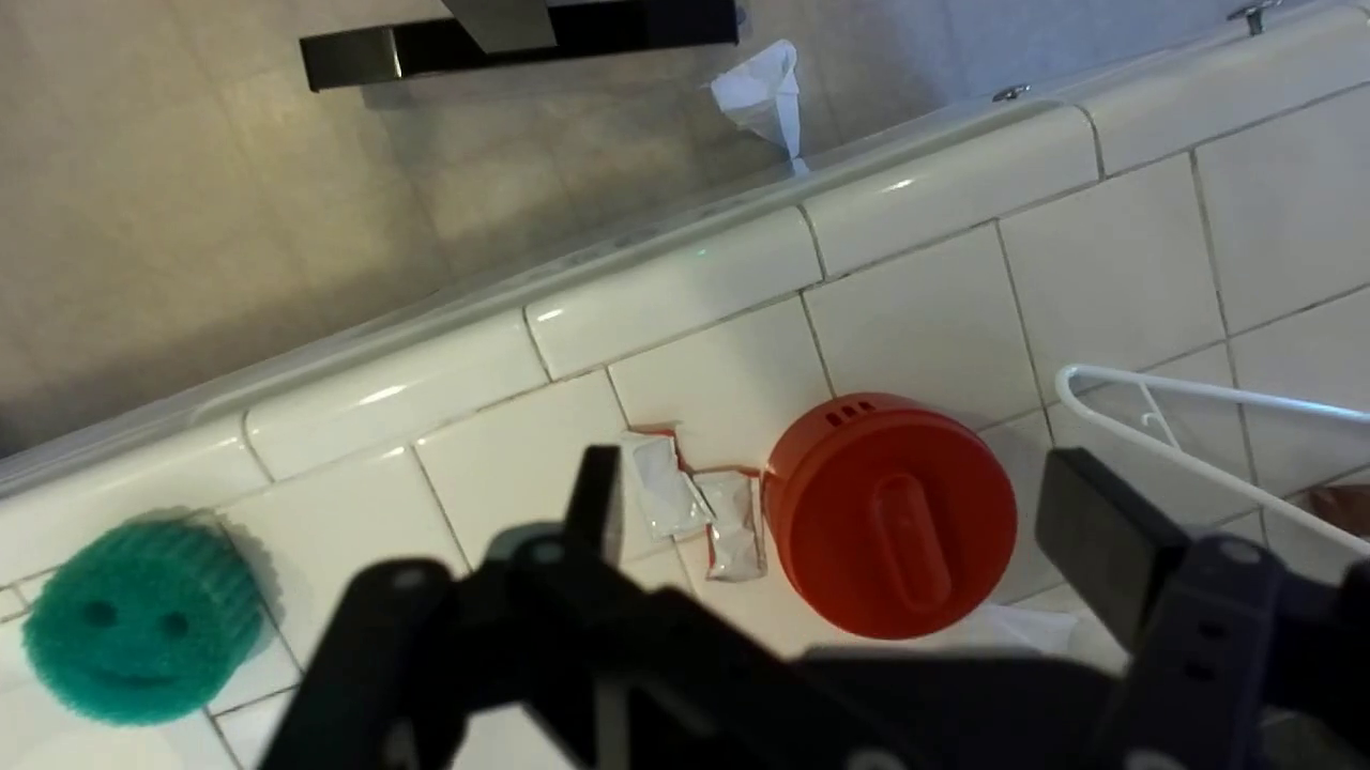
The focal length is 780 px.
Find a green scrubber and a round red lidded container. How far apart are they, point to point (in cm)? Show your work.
Green scrubber: pixel (143, 626), depth ≈ 38.2 cm
Round red lidded container: pixel (896, 524), depth ≈ 37.7 cm
Gap in the image plane ≈ 36.8 cm
Depth gap = 38.2 - 37.7 = 0.5 cm
Total distance = sqrt(gap in the image plane^2 + depth gap^2) = sqrt(36.8^2 + 0.5^2) = 36.8 cm
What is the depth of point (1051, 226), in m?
0.422
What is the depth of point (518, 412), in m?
0.418
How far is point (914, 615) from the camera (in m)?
0.395
